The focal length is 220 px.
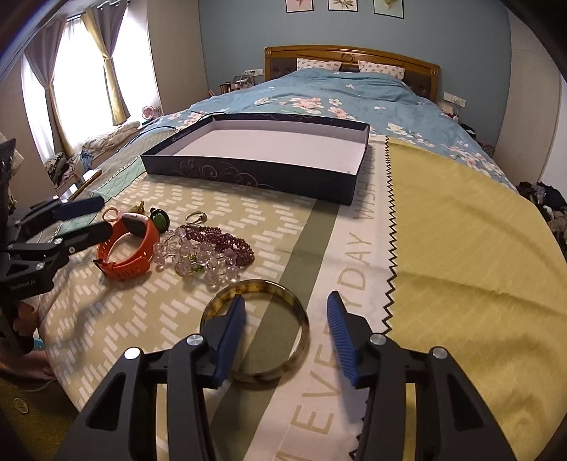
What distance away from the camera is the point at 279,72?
1780 mm

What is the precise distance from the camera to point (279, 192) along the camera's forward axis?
0.693ft

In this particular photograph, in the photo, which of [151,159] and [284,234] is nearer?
[284,234]

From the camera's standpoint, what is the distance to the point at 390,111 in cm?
85.0

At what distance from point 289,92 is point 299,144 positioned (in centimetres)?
76.3

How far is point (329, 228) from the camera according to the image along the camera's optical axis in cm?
17.3

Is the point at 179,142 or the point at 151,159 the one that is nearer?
the point at 151,159

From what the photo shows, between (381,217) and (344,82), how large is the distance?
1784mm

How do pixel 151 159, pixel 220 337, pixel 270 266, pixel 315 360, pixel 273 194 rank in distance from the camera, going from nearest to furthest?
pixel 220 337
pixel 315 360
pixel 270 266
pixel 273 194
pixel 151 159

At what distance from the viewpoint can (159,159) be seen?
241 millimetres

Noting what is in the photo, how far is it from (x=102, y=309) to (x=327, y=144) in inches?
13.24

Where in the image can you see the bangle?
[255, 332]

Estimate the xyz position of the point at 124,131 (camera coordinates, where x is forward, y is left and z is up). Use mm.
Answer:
(1545, 1635, 1172)

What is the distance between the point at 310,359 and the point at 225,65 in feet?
10.10

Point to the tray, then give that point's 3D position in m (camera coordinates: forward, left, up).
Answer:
(255, 170), at (0.203, 0.028, 0.073)

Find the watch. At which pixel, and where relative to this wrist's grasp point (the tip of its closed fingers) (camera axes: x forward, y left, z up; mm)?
(128, 248), offset (40, 151, 34)

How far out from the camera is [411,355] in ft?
0.22

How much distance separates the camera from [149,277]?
147 millimetres

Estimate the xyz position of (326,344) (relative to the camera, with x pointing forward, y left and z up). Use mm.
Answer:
(110, -23, -55)

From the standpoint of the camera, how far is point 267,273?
0.15 metres
